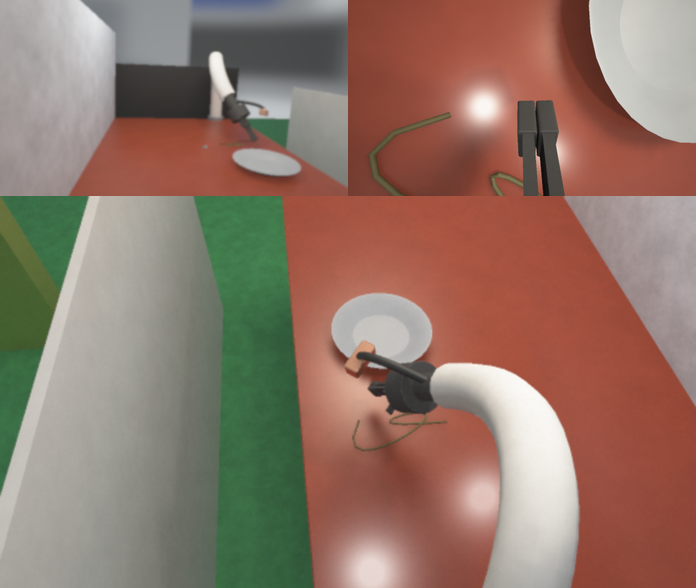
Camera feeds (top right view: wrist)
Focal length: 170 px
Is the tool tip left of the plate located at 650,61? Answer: Yes
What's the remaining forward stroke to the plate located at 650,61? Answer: 6.9 centimeters
